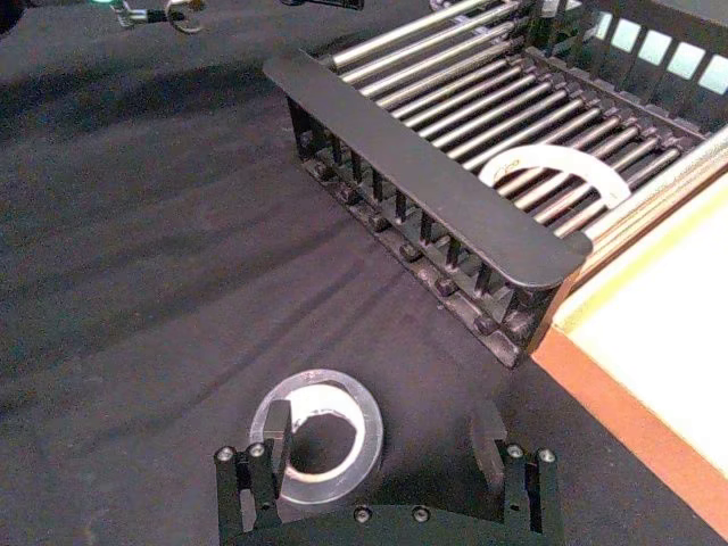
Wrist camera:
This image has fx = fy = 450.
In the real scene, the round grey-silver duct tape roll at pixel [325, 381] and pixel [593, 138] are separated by twenty-seven centimetres, point to point.
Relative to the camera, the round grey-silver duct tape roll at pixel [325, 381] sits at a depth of twenty-one centimetres.
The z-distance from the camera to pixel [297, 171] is thirty-four centimetres.
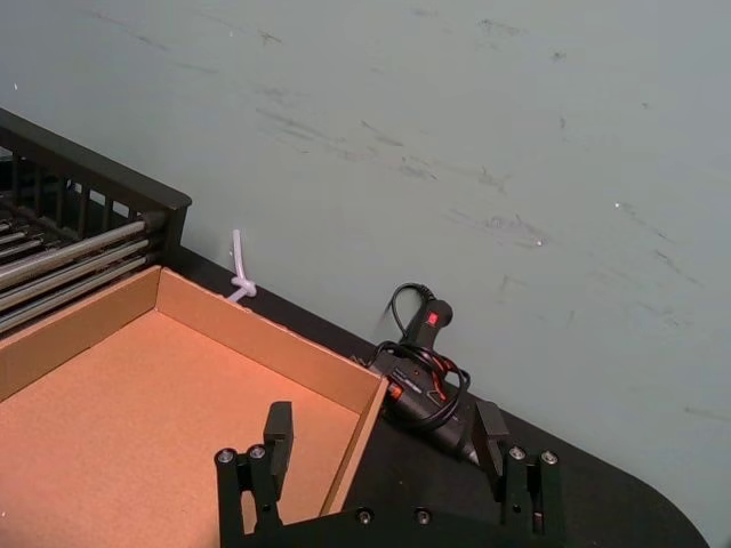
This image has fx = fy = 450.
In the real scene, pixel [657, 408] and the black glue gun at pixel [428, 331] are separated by twenty-two centimetres, point to point.
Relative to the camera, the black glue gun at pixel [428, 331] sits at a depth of thirty-seven centimetres.
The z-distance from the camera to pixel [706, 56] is thirty centimetres.
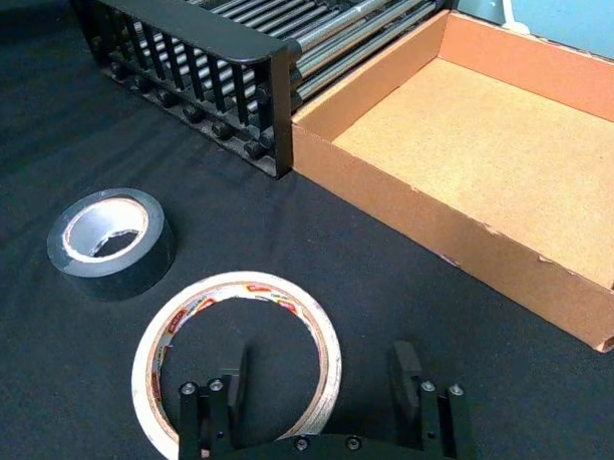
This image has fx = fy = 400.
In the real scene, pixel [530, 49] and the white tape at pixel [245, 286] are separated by twenty-nine centimetres, point to point.
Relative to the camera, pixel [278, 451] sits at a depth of twelve centimetres.
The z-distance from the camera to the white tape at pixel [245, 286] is twenty-one centimetres.
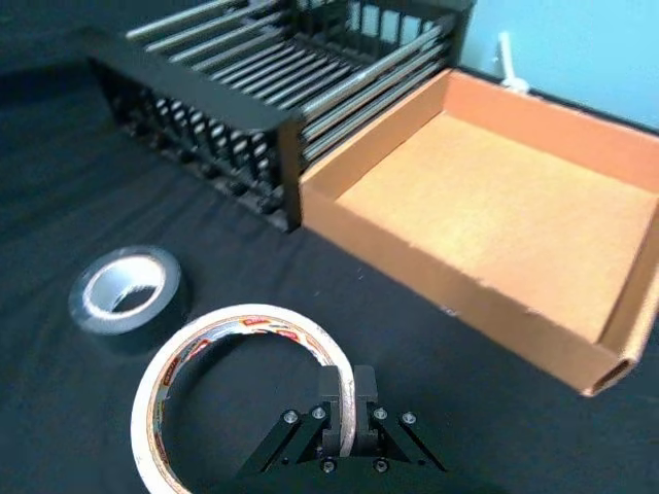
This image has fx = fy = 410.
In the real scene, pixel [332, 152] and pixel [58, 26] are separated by fifty-one centimetres, point to point.
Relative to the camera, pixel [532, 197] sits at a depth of thirty centimetres.
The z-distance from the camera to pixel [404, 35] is forty-seven centimetres.
